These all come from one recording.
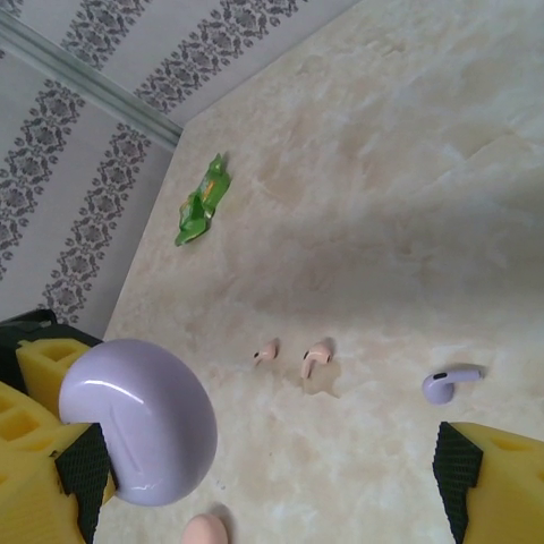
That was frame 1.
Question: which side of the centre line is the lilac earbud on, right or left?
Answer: right

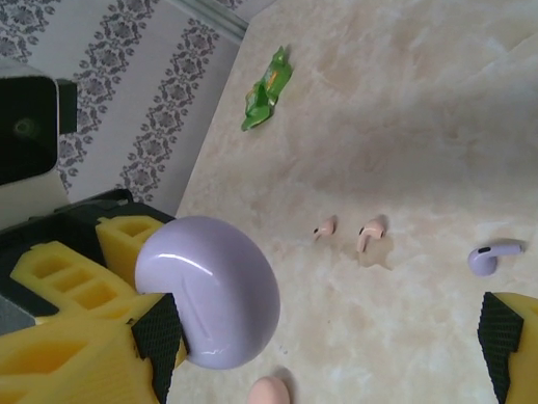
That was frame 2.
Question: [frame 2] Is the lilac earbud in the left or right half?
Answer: right

